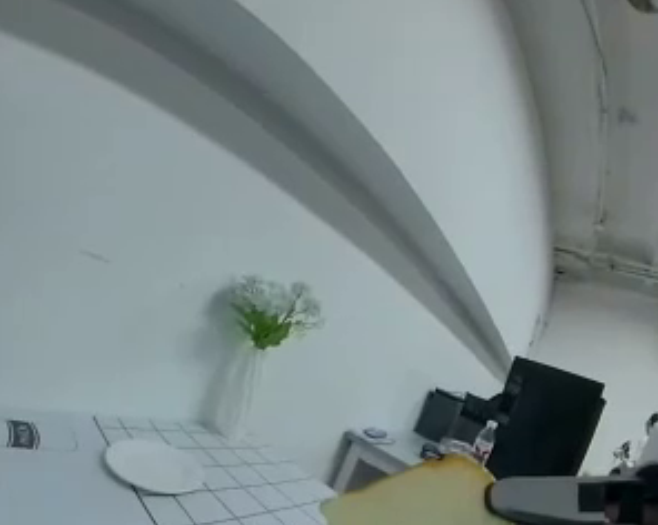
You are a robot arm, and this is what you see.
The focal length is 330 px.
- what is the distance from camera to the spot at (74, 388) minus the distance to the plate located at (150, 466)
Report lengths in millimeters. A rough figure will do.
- 80 millimeters.
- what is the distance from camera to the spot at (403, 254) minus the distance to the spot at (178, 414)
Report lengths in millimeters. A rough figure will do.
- 629 millimeters.
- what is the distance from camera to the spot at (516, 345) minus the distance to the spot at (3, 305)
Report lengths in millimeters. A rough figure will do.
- 2267 millimeters.
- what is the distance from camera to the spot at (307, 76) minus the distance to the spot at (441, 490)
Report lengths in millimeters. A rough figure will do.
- 439 millimeters.
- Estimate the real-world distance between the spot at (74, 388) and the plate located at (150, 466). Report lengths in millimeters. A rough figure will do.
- Close to 223 millimeters.
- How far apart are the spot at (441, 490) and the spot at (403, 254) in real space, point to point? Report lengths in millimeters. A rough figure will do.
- Best guess: 1073 millimeters.
